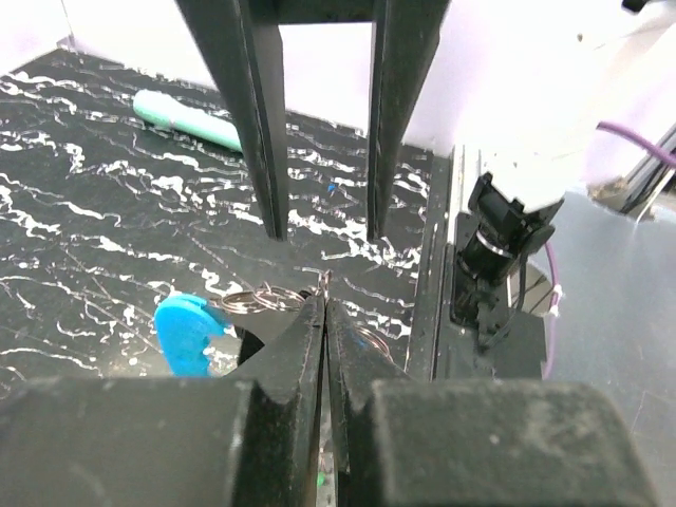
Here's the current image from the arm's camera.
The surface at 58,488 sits 1.1 in from the camera.
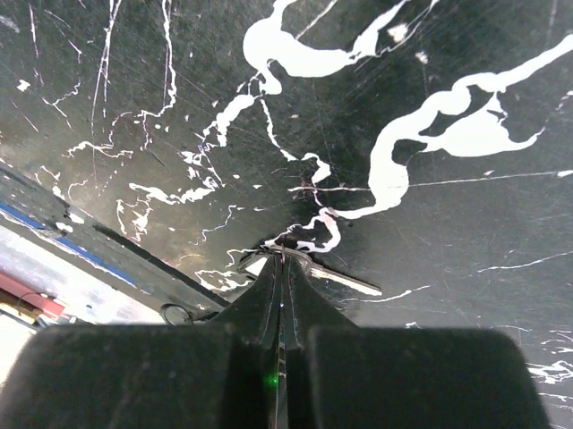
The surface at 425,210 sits 4.2 in from the camera.
